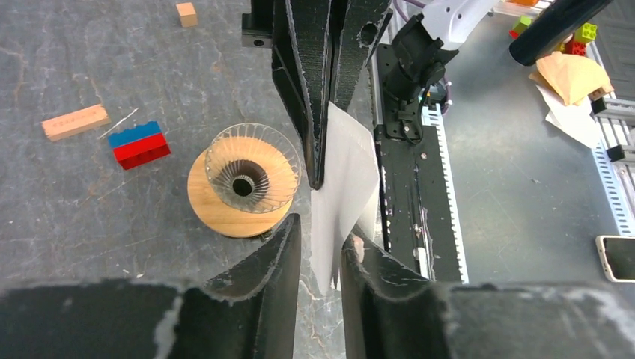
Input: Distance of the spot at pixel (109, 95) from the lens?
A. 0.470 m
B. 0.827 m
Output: A
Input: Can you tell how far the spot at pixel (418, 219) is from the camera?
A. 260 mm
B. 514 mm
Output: B
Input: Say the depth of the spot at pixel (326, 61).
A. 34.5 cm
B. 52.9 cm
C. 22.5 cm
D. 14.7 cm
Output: D
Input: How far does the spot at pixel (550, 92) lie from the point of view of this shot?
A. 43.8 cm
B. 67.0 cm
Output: B
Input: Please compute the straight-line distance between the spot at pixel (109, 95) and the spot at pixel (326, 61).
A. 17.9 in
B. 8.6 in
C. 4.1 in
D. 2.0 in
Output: A
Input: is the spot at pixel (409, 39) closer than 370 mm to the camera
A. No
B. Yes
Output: A
